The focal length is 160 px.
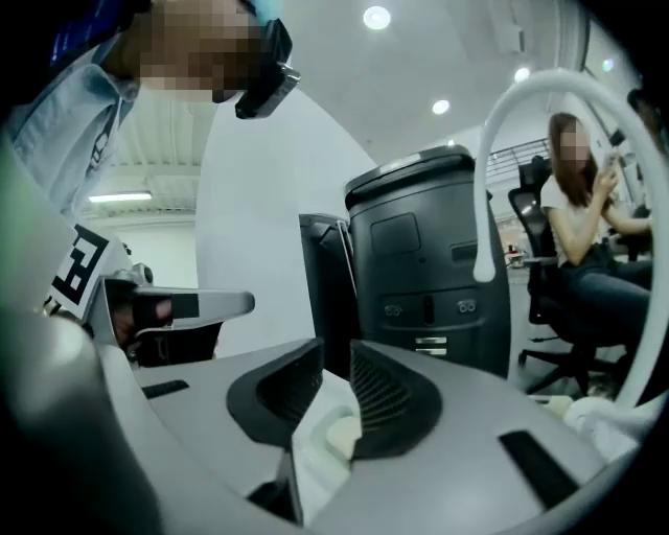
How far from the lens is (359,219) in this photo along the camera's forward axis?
24.62 inches

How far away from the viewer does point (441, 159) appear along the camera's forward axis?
41.9 centimetres

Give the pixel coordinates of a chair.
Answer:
(533, 222)

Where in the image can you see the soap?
[343, 437]

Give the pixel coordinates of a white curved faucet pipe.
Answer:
[482,199]

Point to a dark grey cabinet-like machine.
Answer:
[429, 260]

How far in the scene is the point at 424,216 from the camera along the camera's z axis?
48.5cm
